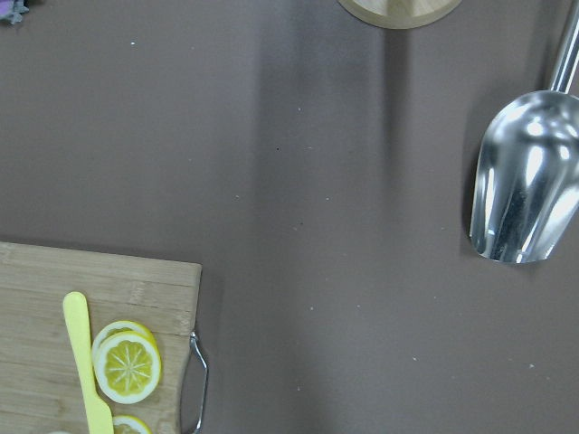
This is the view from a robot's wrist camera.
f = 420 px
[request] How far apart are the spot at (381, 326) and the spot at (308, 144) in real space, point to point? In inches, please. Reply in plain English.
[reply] The vector from the spot at (381, 326) to the spot at (308, 144) has a length of 7.3 inches.
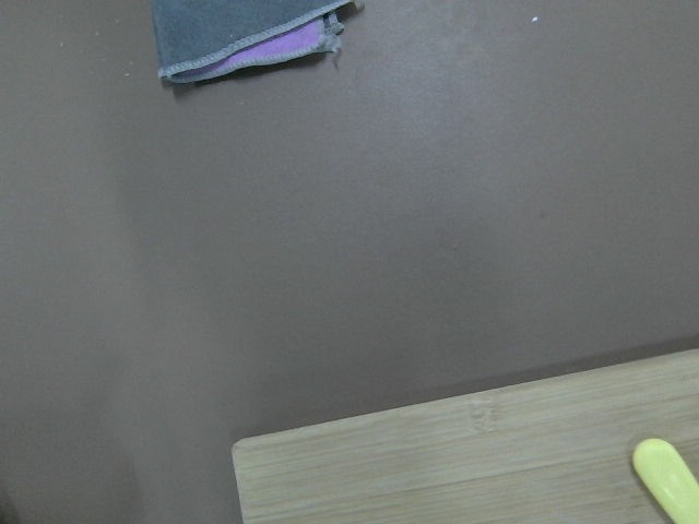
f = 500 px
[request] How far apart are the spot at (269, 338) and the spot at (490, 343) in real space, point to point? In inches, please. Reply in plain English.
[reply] The vector from the spot at (269, 338) to the spot at (490, 343) has a length of 5.3 inches.
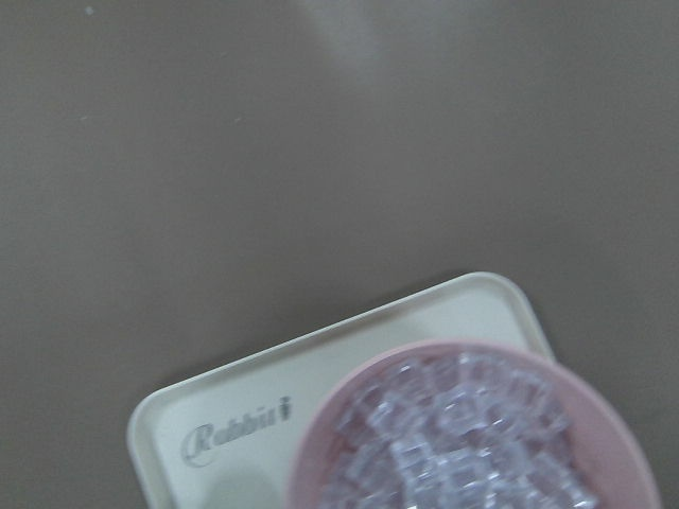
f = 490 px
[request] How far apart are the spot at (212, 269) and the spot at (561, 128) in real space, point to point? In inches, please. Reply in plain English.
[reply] The vector from the spot at (212, 269) to the spot at (561, 128) has a length of 11.6 inches.
